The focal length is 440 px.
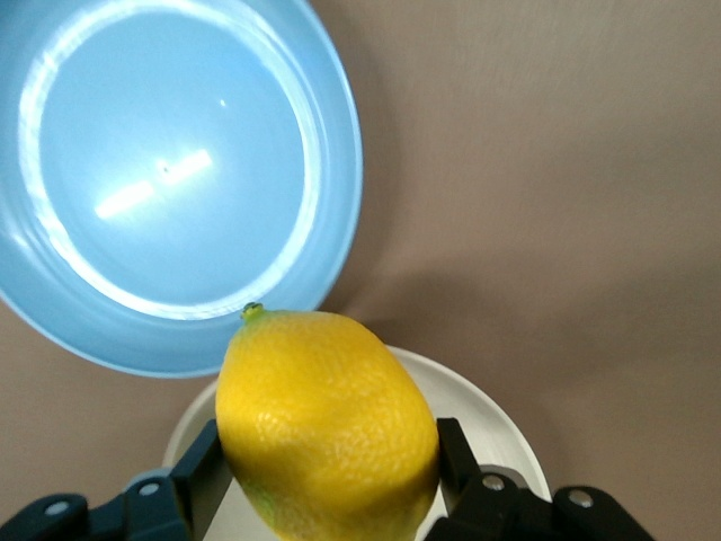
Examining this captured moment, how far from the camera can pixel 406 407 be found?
0.119 metres

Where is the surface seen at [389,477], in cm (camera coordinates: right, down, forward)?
(0.6, 5.1, 10.8)

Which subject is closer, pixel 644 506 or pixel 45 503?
pixel 45 503

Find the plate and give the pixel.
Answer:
(495, 424)

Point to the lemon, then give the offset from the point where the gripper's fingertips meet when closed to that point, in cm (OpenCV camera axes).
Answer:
(323, 424), offset (0.1, -2.2, -5.5)

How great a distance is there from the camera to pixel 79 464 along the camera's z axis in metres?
0.245

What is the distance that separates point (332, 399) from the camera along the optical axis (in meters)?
0.112

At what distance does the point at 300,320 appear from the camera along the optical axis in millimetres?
134

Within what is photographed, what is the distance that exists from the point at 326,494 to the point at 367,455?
13 millimetres

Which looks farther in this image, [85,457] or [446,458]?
[85,457]

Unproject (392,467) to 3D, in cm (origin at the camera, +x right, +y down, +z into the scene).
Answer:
(0.7, 4.9, 10.9)

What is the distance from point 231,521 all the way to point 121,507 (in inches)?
5.12

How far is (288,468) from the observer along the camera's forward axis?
0.108 m

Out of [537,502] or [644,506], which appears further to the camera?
[644,506]

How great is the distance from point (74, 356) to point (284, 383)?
0.176 m

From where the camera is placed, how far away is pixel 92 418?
23.7cm

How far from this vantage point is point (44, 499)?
0.101 metres

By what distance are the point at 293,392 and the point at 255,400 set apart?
0.036 feet

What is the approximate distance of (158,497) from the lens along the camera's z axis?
0.105m
